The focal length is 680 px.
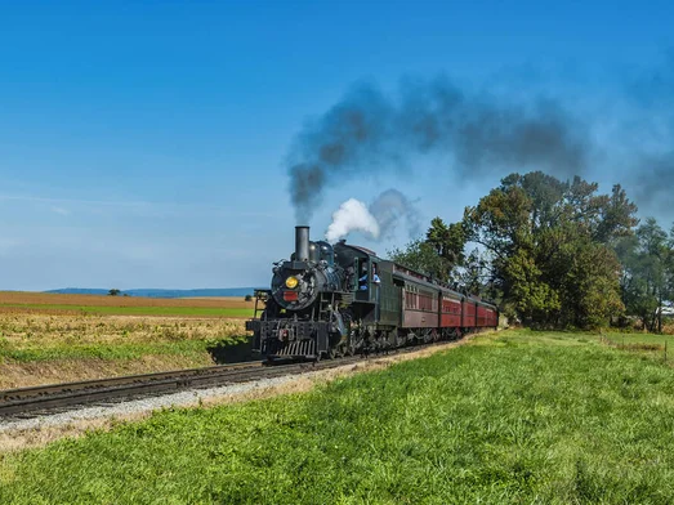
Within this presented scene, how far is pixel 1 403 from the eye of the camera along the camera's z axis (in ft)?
44.2

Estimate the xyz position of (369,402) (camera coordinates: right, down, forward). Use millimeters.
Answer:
(645, 3008, 13612)

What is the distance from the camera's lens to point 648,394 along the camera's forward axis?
700 inches

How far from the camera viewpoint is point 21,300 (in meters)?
74.8

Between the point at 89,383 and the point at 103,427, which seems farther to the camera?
the point at 89,383

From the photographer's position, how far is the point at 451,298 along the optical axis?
4588 centimetres

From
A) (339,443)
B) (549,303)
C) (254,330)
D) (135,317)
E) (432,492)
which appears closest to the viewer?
(432,492)

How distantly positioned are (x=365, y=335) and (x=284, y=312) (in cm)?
405

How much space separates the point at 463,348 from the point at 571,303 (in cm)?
4627

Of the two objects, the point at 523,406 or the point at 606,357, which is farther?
the point at 606,357

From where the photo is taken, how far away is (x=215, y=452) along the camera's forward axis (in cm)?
952

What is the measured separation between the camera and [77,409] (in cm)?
1384

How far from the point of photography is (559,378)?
67.8 ft

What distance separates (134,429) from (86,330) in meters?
24.2

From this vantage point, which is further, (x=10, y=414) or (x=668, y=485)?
(x=10, y=414)

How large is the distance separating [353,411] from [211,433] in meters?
3.03

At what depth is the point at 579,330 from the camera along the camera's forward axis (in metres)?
77.2

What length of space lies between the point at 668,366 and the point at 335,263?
14.5 meters

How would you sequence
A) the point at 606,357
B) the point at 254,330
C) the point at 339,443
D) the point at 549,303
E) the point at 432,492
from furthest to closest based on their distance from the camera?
the point at 549,303 > the point at 606,357 > the point at 254,330 > the point at 339,443 > the point at 432,492

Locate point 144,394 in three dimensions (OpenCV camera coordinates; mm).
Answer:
(-4577, 3397, 16181)

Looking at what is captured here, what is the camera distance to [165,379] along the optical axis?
19.1 m

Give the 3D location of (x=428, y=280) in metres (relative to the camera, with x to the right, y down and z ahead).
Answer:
(5.44, 1.65, 40.43)

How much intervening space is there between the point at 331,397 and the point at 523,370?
1005 cm
